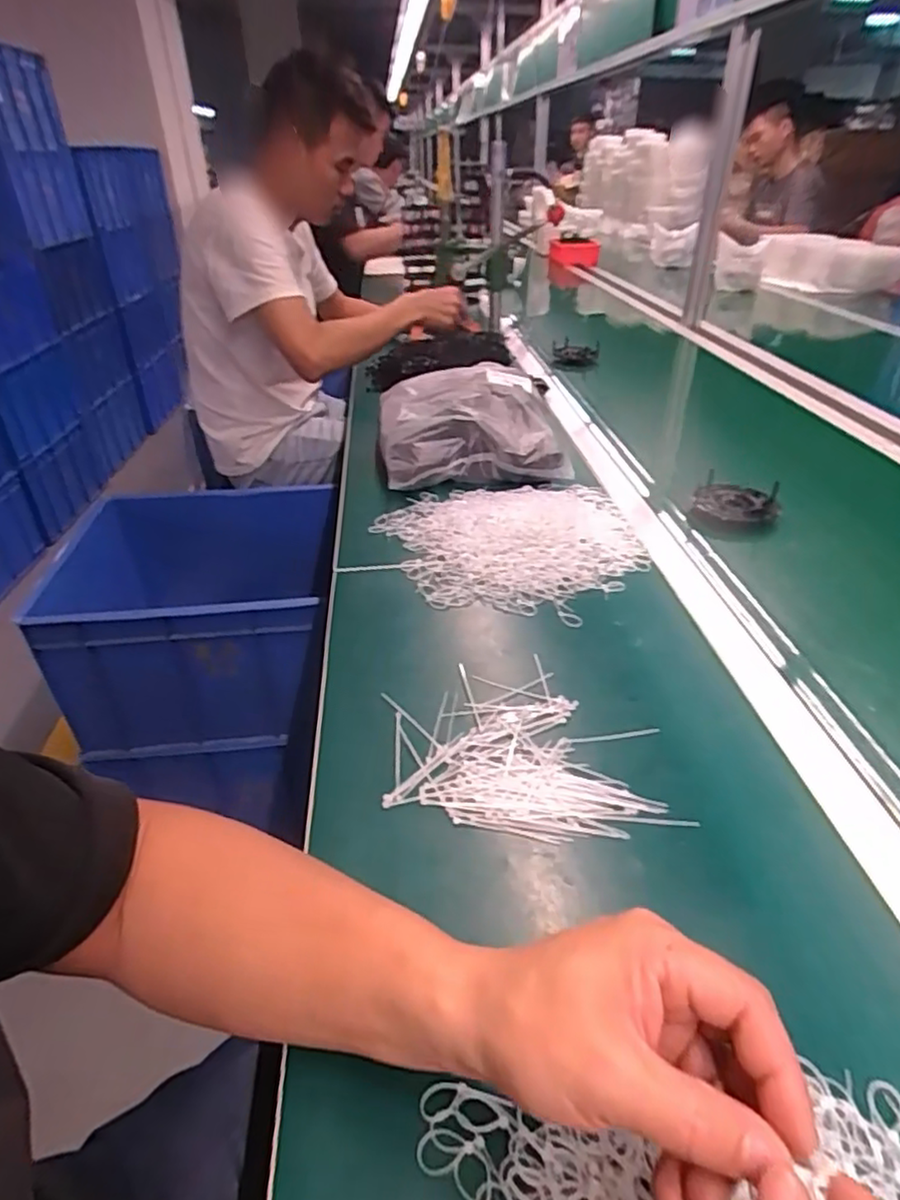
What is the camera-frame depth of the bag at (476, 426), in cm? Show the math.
Edge pixels: (378, 451), (562, 442)
Actual size across the line of sight ≈ 26.3 cm
Apparent size = √((562 - 378)² + (451 - 442)²) = 184 px
Focal length ≈ 650 px
Distance from the camera = focal length × actual size / apparent size = 650 × 26.3 / 184 = 92.9 cm
